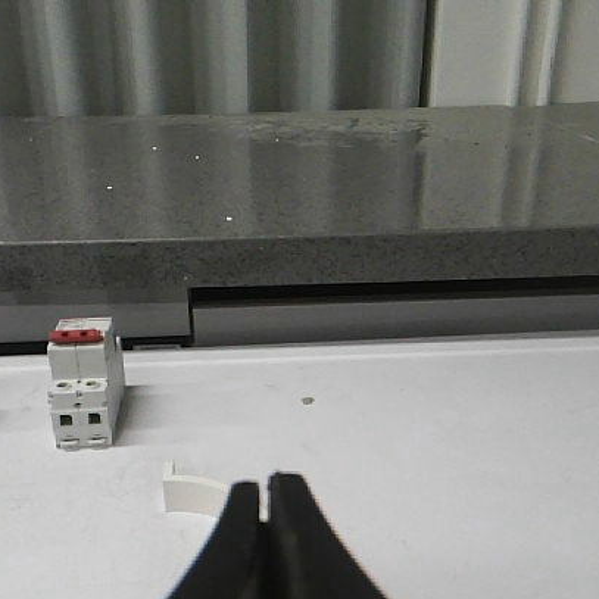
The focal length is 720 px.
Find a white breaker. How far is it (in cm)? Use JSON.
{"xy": [86, 359], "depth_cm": 45.7}
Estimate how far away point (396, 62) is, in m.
1.033
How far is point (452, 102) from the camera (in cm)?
106.8
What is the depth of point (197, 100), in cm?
108.1
